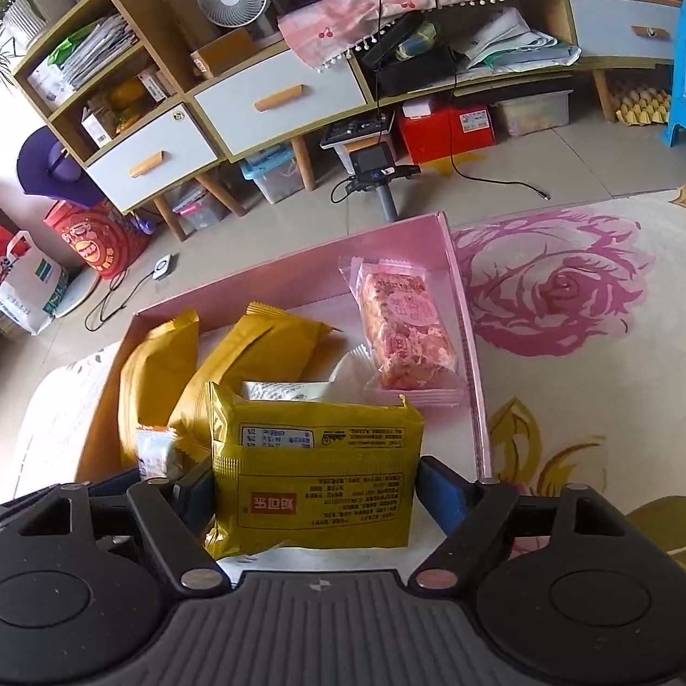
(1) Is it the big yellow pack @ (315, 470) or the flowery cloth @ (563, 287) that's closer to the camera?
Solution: the big yellow pack
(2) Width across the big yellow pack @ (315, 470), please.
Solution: 0.063 m
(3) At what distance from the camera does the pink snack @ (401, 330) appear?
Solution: 0.196 m
